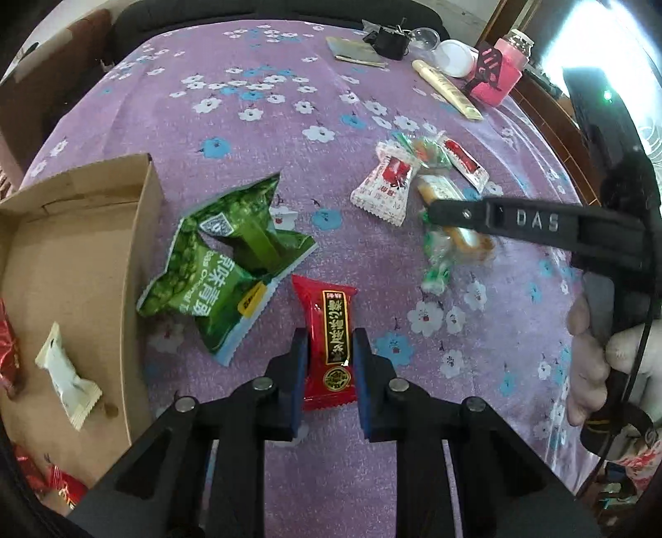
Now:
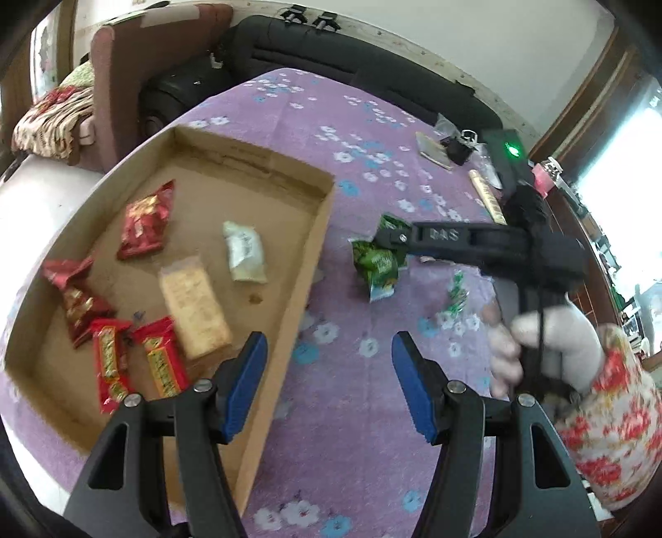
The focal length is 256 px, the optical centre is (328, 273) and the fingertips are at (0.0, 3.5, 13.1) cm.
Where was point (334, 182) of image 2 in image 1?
[150, 162]
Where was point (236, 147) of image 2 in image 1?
[44, 190]
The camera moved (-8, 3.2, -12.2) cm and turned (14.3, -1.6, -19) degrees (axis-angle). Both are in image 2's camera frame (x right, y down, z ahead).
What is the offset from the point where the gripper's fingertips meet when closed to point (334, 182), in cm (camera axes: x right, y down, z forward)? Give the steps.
Match in image 1: (150, 162)
Lens distortion: too large to triangulate
Estimated depth ≈ 25.0 cm
Right of the camera ≈ 0.5 cm
Down from the camera ≈ -9.3 cm
Offset = (right, down, depth) - fingertips = (0.5, -9.3, 25.0) - (0.0, 3.5, 13.1) = (0.5, -12.8, 11.9) cm
Would closing now pinch that exact spot? no
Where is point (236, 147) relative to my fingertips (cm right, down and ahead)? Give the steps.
Match in image 1: (44, 190)
Lens distortion: too large to triangulate
Estimated depth ≈ 23.3 cm
Right of the camera ≈ -9.8 cm
Down from the camera ≈ -13.2 cm
Offset = (right, down, depth) - fingertips = (-9.8, -13.2, 23.3) - (0.0, 3.5, 13.1) = (-9.8, -16.7, 10.2) cm
Would closing now pinch that exact spot? no
